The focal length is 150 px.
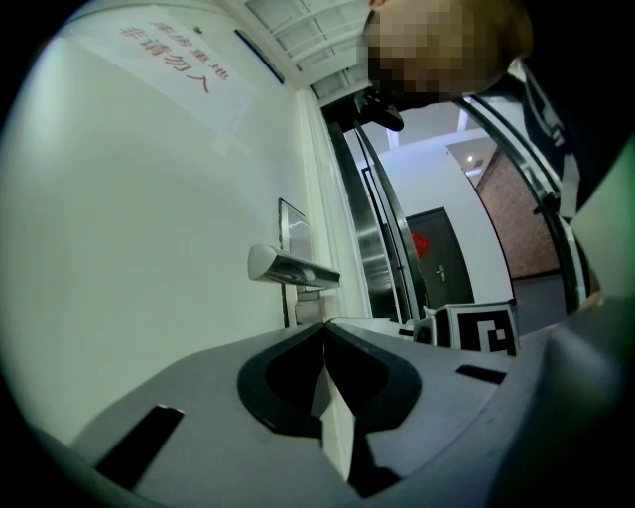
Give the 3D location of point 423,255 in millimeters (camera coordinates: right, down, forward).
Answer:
(2266, 52, 2897)

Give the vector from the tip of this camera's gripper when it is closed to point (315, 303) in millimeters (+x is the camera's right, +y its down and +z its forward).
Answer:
(-15, 20, 103)

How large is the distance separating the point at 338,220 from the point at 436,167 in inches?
172.04

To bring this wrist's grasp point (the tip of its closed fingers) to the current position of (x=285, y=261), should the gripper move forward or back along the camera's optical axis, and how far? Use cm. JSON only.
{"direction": "back", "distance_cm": 2.5}

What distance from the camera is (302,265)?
0.327 ft

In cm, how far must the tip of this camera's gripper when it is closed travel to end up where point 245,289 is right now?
8.6

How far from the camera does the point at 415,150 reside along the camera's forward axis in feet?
9.99

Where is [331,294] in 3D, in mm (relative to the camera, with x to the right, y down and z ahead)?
(21, 68, 242)

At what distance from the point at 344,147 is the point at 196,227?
3.222 ft

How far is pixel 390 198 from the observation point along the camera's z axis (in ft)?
1.85

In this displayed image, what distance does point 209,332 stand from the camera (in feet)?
0.30

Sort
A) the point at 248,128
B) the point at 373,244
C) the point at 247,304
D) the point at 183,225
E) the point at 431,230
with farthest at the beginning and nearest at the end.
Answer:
the point at 431,230 > the point at 373,244 > the point at 248,128 > the point at 247,304 > the point at 183,225

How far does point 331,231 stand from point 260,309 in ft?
0.65

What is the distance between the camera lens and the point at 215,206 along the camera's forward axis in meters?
0.12

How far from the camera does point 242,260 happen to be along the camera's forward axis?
141 millimetres

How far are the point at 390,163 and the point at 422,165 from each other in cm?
81.8

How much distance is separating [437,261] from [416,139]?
125.99 inches

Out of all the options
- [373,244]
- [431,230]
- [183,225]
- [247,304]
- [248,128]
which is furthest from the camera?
[431,230]

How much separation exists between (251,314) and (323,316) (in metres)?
0.13

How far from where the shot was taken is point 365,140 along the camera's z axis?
28.35 inches

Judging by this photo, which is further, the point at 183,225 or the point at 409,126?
the point at 409,126

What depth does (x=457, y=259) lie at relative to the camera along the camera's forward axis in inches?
103.67

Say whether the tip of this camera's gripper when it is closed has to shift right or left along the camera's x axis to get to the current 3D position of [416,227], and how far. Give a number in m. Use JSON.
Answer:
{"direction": "right", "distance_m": 2.180}

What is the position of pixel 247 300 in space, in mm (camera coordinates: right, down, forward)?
(-70, 46, 134)

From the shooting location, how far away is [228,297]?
0.12 metres

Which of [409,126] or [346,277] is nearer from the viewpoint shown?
[346,277]

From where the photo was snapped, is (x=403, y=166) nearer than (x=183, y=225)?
No
